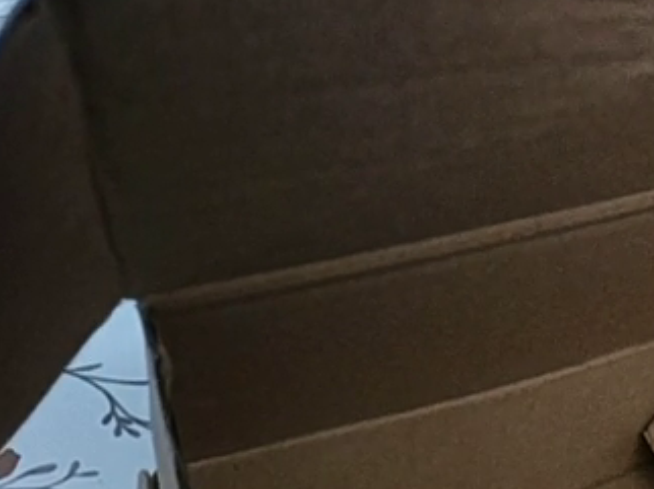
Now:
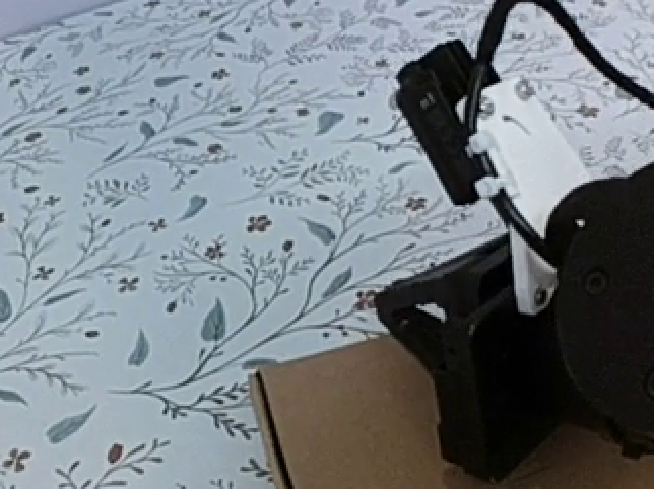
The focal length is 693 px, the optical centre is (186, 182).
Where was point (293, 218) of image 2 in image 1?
hidden
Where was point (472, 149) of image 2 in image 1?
moved
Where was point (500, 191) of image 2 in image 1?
moved
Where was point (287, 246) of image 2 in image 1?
hidden
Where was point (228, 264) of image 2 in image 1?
hidden
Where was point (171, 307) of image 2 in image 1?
hidden
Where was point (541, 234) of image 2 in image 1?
moved
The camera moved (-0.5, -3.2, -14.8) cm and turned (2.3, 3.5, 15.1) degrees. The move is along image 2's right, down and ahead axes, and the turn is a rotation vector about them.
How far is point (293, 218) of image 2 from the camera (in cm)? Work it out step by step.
Match in image 1: hidden, so can't triangulate
Depth ≈ 44.7 cm
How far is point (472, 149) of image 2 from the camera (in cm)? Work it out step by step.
Match in image 1: it moved, so can't triangulate
Depth ≈ 20.6 cm
